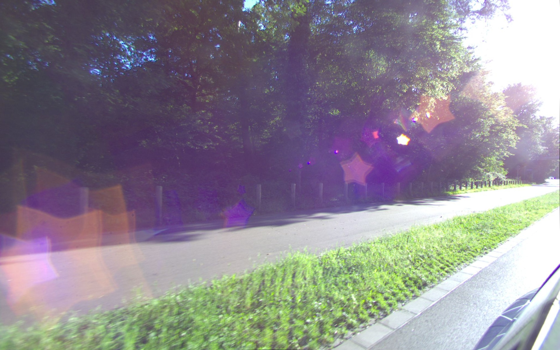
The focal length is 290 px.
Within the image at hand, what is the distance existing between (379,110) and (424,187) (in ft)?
25.8

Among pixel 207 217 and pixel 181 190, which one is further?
pixel 181 190

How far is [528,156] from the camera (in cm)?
6174

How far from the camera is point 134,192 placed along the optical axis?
8094mm

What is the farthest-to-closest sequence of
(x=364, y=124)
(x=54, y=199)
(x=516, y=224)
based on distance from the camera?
1. (x=364, y=124)
2. (x=516, y=224)
3. (x=54, y=199)

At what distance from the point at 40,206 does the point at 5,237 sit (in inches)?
55.4

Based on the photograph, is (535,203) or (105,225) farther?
(535,203)

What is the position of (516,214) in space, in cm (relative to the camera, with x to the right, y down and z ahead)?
(859, 147, 1034)

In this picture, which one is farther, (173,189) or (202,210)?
(173,189)

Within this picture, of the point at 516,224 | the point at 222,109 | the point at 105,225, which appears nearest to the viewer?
the point at 105,225

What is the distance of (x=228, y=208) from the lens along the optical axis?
9005 millimetres

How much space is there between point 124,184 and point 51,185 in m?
1.73

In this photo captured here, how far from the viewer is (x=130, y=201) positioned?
797 centimetres

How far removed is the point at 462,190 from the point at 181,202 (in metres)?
21.8

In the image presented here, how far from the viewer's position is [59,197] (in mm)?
7198

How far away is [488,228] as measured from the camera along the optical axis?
7783 millimetres

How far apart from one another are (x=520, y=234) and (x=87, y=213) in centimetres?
1055

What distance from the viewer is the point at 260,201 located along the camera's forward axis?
10.2m

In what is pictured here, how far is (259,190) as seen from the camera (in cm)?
1099

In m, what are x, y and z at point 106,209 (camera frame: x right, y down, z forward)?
(-4.49, 0.95, 7.63)

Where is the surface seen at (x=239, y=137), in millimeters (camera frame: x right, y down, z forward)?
(-3607, -3193, 28480)

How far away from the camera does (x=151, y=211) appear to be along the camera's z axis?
305 inches

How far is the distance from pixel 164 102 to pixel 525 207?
628 inches
